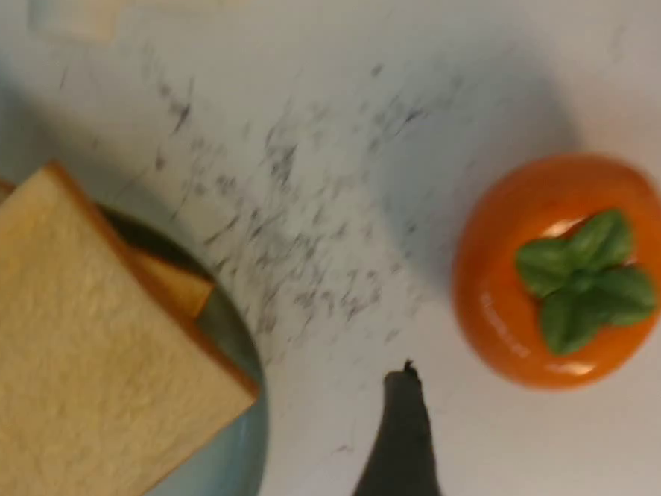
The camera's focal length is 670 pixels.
> What's the camera depth reading for the spot at 530,302? Measure in inches. Tell me briefly.
The spot at 530,302 sits about 9.7 inches away.
> I'm wondering how far the spot at 80,394 is from the spot at 478,19. Measure in inches. Tell me briefly.
roughly 8.7 inches
> Can you tell if the spot at 80,394 is closer to the camera than the spot at 478,19?
Yep
> what is distance of the spot at 621,90 to the camera
Measure in inches. Tell me briefly.
The depth is 11.7 inches.
> How far from the camera would you say the spot at 130,284 is? Measure in inches. Tell me briefly.
Roughly 9.6 inches from the viewpoint.
